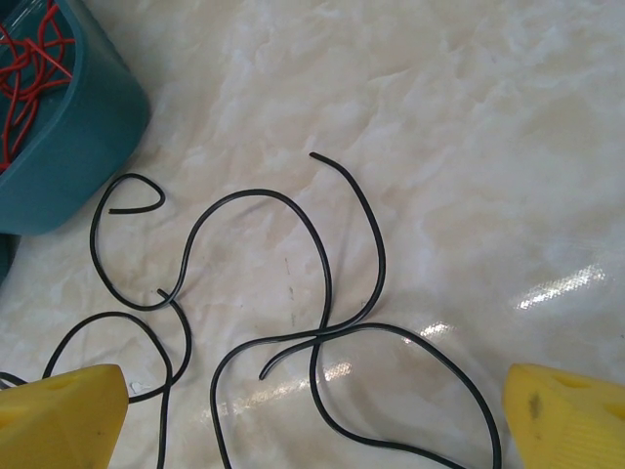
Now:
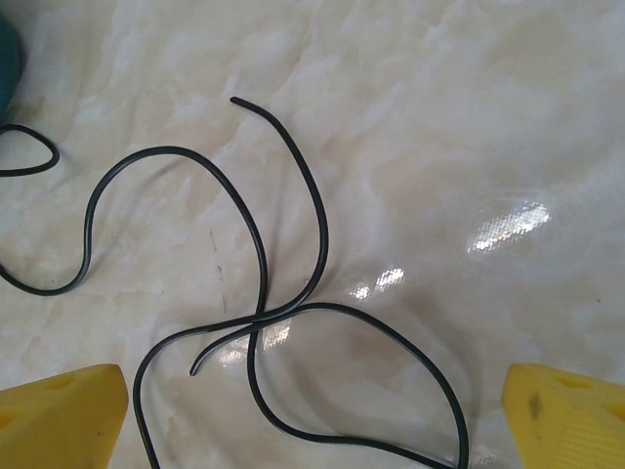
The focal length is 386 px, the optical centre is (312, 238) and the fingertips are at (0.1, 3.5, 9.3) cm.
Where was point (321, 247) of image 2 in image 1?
[379, 275]
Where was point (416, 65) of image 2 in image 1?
[464, 133]
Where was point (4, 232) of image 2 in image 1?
[116, 249]
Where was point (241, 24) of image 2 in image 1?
[322, 96]
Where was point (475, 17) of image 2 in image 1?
[513, 96]
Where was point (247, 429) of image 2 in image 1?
[304, 429]
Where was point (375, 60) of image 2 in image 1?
[430, 127]
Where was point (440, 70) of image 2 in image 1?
[484, 137]
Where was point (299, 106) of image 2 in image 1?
[365, 161]
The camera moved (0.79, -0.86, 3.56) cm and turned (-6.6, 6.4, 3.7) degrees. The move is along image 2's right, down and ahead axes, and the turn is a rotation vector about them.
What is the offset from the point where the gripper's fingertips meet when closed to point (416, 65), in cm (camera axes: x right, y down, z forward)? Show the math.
Same point in image 1: (464, 133)
Lens distortion: small
Corrected for the turn = (464, 133) rotated by (6.6, -6.4, -3.7) degrees = (413, 80)
Parallax in y = 80 - 65 = 15 px
Pixels from centre = 80 - 238 = -158 px
Depth = (focal length * move down - pixels from centre * move ahead) / parallax = (386 * (-0.86) - (-158) * 3.56) / 15 = (-331.96 - (-562.48)) / 15 = 230.52 / 15 = 15.4 cm
Right of the camera = (x - centre x) * depth / focal length = (416 - 312) * 15.4 / 386 = 4.1 cm
Down from the camera = (y - centre y) * depth / focal length = (65 - 238) * 15.4 / 386 = -6.9 cm
Offset = (right, down, depth) - fingertips = (4.1, -6.9, 15.4) - (0.1, 3.5, 9.3) = (4.0, -10.4, 6.1) cm
Between the fingers? no
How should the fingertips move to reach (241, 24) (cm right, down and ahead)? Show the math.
Same point in image 1: (322, 96)
Lens distortion: small
Corrected for the turn = (322, 96) rotated by (6.6, -6.4, -3.7) degrees = (267, 43)
Parallax in x = 267 - 241 = 26 px
Pixels from centre = 267 - 312 = -45 px
Depth = (focal length * move right - pixels from centre * move ahead) / parallax = (386 * 0.79 - (-45) * 3.56) / 26 = (304.94 - (-160.2)) / 26 = 465.14 / 26 = 17.9 cm
Right of the camera = (x - centre x) * depth / focal length = (241 - 312) * 17.9 / 386 = -3.3 cm
Down from the camera = (y - centre y) * depth / focal length = (24 - 238) * 17.9 / 386 = -9.9 cm
Offset = (right, down, depth) - fingertips = (-3.3, -9.9, 17.9) - (0.1, 3.5, 9.3) = (-3.4, -13.4, 8.6) cm
Between the fingers? no
